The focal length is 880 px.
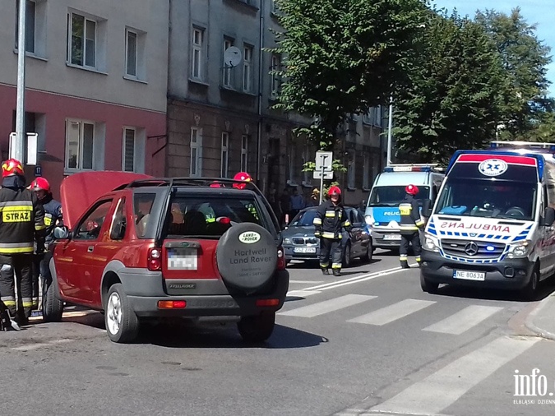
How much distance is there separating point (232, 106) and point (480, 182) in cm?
1763

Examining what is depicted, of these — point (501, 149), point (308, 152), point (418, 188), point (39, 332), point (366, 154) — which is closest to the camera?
point (39, 332)

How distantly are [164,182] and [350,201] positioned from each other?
36016mm

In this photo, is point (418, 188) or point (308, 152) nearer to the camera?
point (418, 188)

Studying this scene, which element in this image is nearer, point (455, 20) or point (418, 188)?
point (418, 188)

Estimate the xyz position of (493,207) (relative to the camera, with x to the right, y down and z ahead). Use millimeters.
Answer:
(3863, -7, 15712)

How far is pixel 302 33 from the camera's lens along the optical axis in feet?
96.7

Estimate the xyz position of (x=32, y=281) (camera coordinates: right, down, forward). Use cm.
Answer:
(-296, 89, 1059)

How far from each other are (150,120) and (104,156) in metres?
2.52

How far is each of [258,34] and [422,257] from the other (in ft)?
67.8

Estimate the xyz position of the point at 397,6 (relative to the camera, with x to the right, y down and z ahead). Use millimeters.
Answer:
(3996, -6693, 29267)

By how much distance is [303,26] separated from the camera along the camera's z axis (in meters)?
29.4

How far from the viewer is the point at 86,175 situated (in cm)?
1474

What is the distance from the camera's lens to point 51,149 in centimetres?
2315

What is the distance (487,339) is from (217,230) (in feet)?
13.3

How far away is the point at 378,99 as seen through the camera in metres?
30.8

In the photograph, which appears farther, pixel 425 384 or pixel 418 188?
pixel 418 188

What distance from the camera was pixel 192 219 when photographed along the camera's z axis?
9293mm

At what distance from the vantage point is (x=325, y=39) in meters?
29.2

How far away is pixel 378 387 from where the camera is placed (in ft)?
26.0

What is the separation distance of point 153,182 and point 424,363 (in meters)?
3.56

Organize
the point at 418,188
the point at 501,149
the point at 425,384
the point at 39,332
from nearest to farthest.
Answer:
the point at 425,384 → the point at 39,332 → the point at 501,149 → the point at 418,188

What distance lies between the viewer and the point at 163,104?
2820cm
